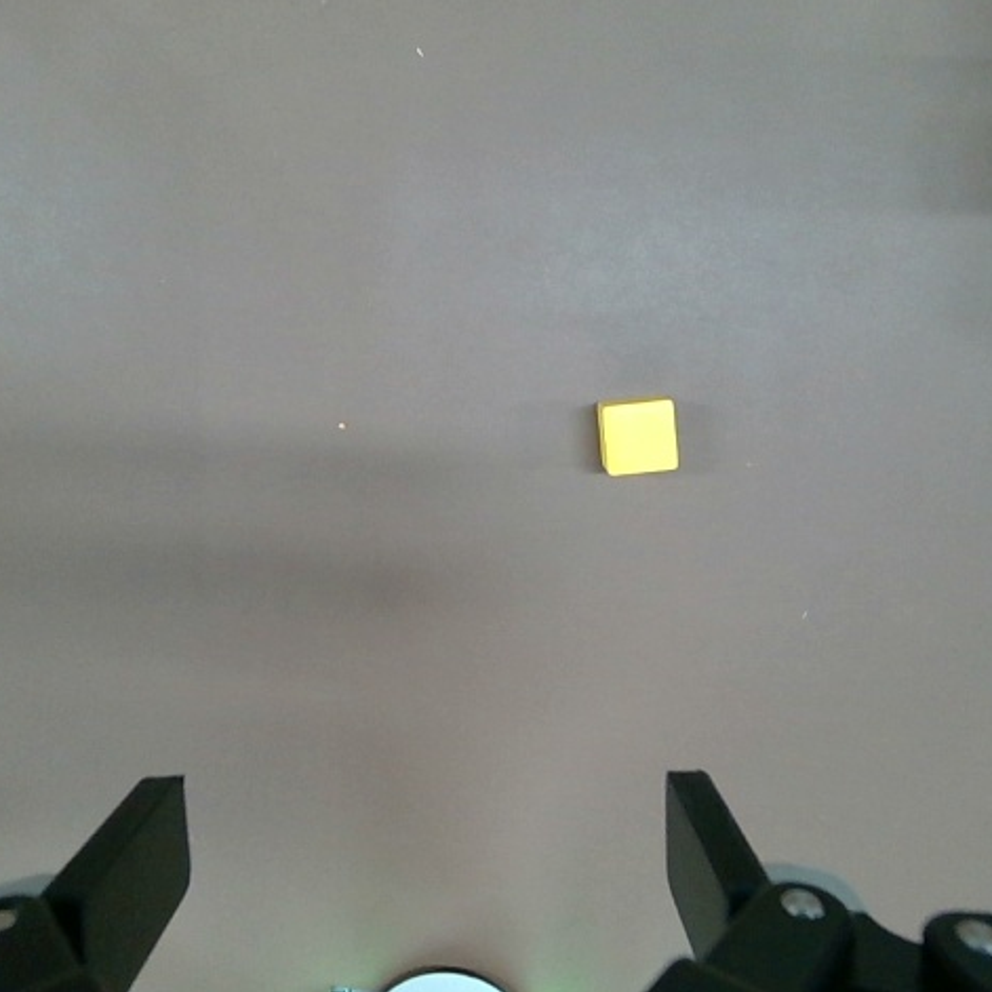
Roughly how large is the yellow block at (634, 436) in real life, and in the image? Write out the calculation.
Actual size ≈ 5.1 cm
Edge pixels: (602, 439), (675, 434)
Size in pixels = √((675 - 602)² + (439 - 434)²) = 73 px
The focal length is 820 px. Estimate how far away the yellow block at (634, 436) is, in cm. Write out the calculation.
Depth = focal length × actual size / size in pixels = 820 × 5.1 / 73 = 57.3 cm
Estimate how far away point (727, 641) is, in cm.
64.9
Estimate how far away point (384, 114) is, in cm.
58.6
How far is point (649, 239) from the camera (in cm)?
59.4
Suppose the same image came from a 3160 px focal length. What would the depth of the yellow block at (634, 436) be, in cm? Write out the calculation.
Depth = focal length × actual size / size in pixels = 3160 × 5.1 / 73 = 220.8 cm
